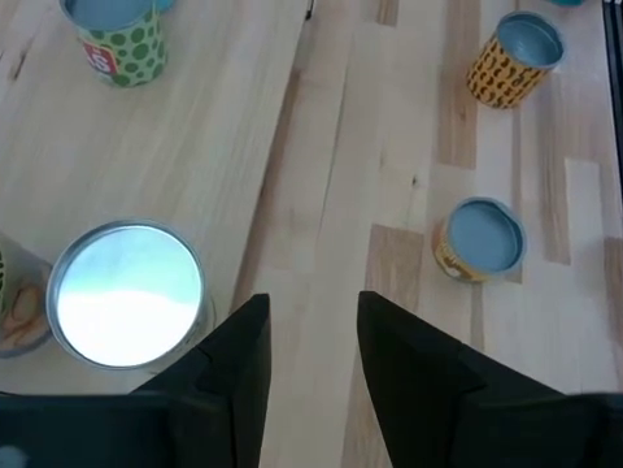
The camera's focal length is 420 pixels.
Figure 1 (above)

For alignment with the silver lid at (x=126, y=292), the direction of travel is left.
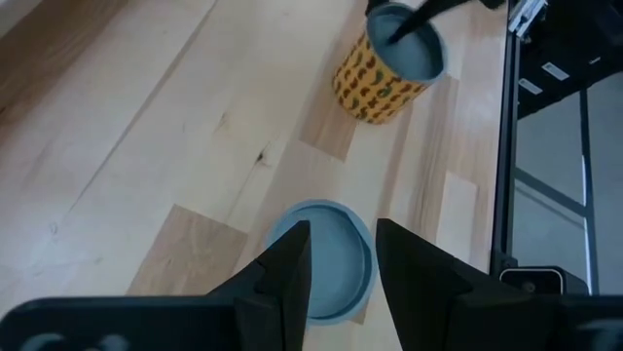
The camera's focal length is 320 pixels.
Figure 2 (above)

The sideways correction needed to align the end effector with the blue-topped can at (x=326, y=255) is 0.4cm left.
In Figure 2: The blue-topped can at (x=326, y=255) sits 17.6cm from the camera.
